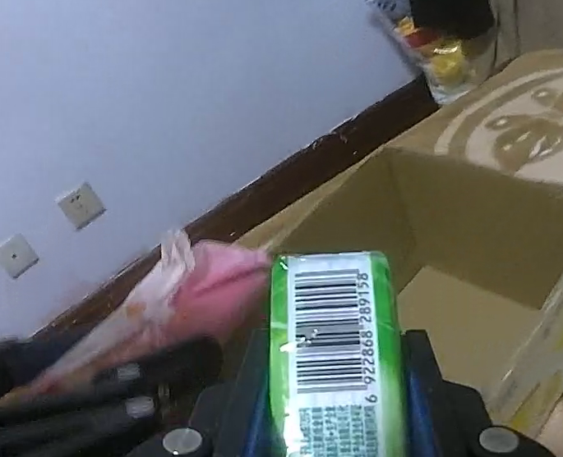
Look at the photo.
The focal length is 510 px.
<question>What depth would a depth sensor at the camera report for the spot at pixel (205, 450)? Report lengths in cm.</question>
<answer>7.9 cm.</answer>
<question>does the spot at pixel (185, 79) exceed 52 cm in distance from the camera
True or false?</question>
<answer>True.</answer>
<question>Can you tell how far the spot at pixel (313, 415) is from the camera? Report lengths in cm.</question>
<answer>9.3 cm.</answer>
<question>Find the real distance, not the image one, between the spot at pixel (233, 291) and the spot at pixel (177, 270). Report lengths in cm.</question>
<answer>2.6 cm.</answer>
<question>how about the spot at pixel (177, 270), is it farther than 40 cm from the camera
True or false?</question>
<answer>False.</answer>
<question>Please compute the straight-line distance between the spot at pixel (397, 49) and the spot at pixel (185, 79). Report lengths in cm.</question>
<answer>59.1 cm.</answer>
